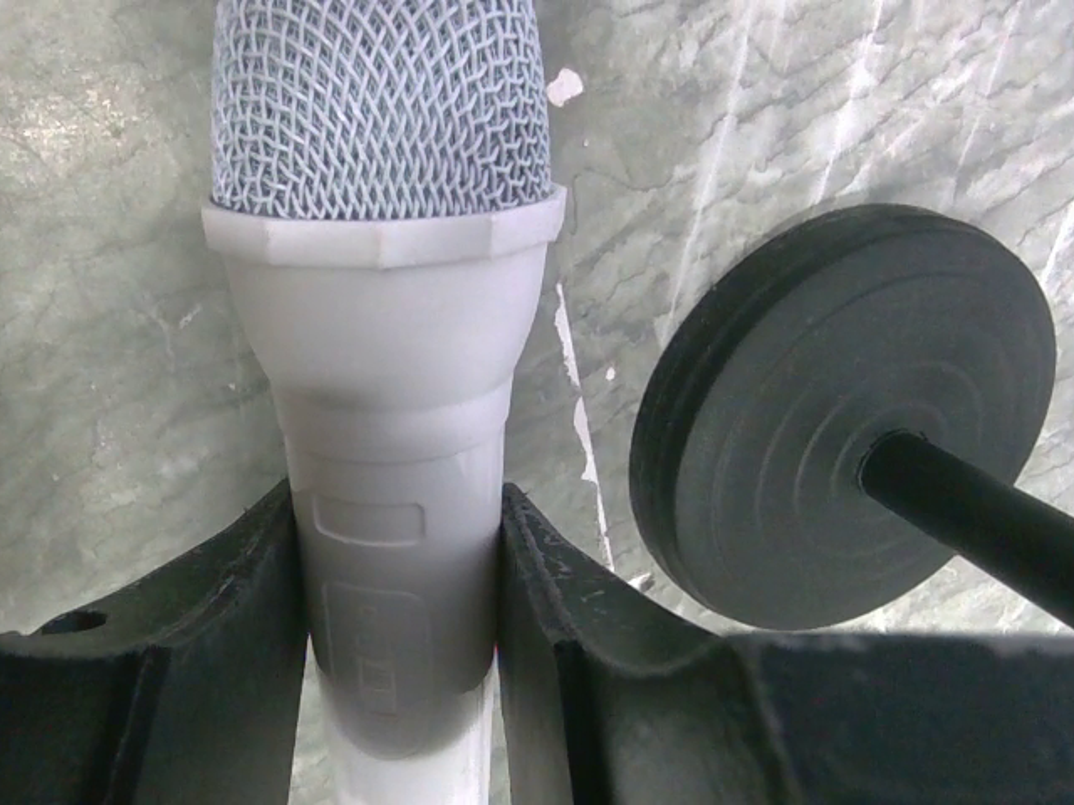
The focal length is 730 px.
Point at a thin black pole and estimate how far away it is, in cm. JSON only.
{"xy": [1006, 537], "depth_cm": 14.1}
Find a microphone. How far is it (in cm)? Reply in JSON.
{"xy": [385, 386], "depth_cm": 9.3}
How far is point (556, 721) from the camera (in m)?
0.066
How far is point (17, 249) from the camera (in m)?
0.123
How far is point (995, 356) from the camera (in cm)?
17.5
